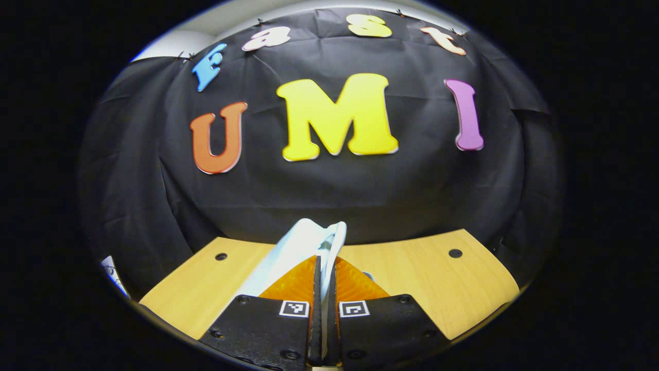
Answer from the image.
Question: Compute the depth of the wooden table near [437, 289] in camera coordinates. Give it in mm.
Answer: 263 millimeters

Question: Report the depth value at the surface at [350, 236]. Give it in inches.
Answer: 20.7 inches

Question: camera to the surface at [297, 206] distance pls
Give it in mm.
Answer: 509 millimeters

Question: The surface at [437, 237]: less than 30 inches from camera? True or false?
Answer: true

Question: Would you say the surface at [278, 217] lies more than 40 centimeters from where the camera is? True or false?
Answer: true

